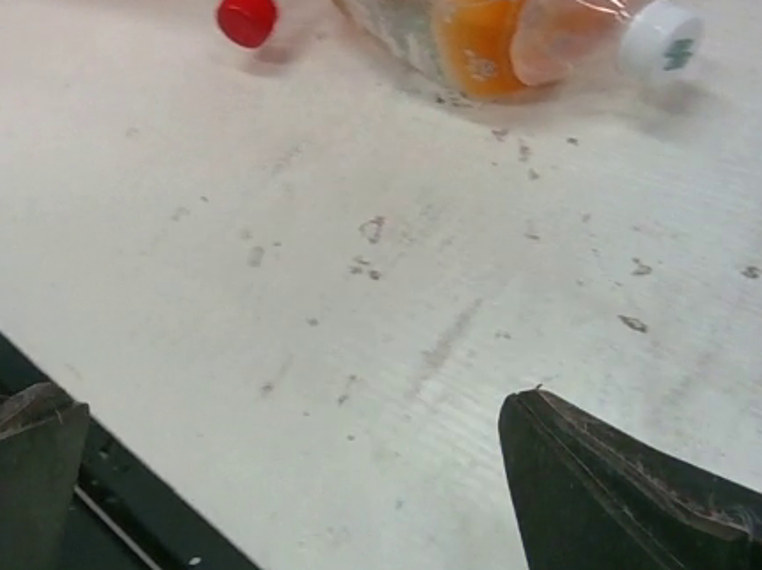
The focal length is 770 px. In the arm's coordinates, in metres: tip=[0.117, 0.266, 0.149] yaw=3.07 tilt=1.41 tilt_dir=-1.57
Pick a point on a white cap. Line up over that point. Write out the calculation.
White cap: at (661, 34)
Where the gripper would land: (471, 556)
Offset right in the picture ~ 0.101 m
Offset up in the picture ~ 0.172 m
Picture right, in the arm's axes = (cos(yaw), sin(yaw)) = (cos(3.07), sin(3.07)) = (-0.997, 0.072)
Picture up, in the arm's axes = (-sin(yaw), cos(yaw)) = (-0.072, -0.997)
Move = offset right * picture right + offset up * picture up = 0.101 * (-0.997, 0.072) + 0.172 * (-0.072, -0.997) = (-0.113, -0.164) m
Goal = tip + move = (0.117, 0.266) + (-0.113, -0.164) = (0.004, 0.102) m
Length of the move = sqrt((-0.113)**2 + (-0.164)**2) = 0.199 m
Lined up already (within 0.02 m)? 0.199 >= 0.02, so no
